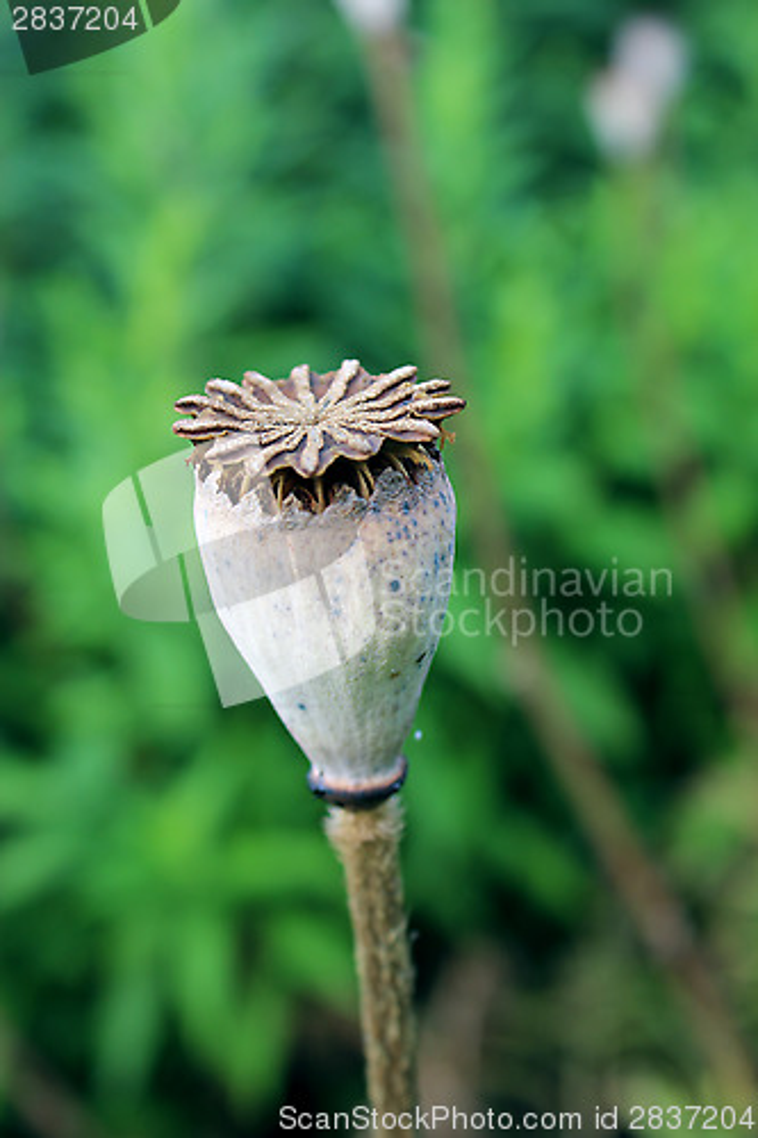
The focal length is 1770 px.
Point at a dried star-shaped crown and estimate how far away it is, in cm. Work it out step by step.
Pixel: (315, 417)
Edge pixels: (174, 429), (463, 406)
Size in the image = √((463 - 174)² + (429 - 406)²) = 290 px
Real size ≈ 2.1 cm
Distance = focal length × real size / size in the image = 1770 × 2.1 / 290 = 12.8 cm
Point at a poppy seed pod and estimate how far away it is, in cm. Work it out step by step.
Pixel: (328, 551)
Edge pixels: (306, 369), (360, 802)
Size in the image = √((360 - 306)² + (802 - 369)²) = 436 px
Real size ≈ 3.1 cm
Distance = focal length × real size / size in the image = 1770 × 3.1 / 436 = 12.6 cm
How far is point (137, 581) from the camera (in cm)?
14.6
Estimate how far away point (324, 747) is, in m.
0.137
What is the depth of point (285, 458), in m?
0.122
